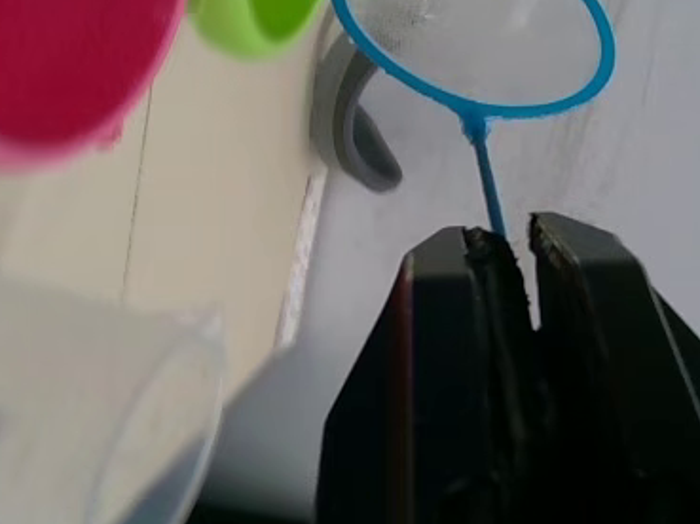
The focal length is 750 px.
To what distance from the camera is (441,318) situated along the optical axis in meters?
0.07

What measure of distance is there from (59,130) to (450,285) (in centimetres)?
15.2

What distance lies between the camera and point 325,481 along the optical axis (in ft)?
0.21

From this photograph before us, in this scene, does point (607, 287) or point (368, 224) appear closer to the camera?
point (607, 287)

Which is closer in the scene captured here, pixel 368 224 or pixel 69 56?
pixel 69 56

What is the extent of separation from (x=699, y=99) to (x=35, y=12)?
588mm

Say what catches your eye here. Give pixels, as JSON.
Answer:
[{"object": "cup", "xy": [10, 447]}]

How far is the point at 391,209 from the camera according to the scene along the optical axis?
732mm

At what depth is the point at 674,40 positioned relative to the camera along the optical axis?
620mm

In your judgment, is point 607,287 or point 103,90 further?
point 103,90

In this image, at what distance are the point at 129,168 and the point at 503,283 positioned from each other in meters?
0.34

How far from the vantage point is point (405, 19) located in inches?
7.17

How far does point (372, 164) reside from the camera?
0.69m

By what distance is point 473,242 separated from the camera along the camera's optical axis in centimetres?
8.6

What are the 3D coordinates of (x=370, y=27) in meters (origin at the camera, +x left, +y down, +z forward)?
(-0.005, -0.057, 0.177)

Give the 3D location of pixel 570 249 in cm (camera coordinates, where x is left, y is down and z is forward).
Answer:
(-2.2, -0.1, 7.4)

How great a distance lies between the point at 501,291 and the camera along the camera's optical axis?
0.08 meters

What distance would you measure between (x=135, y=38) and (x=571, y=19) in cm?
11.9
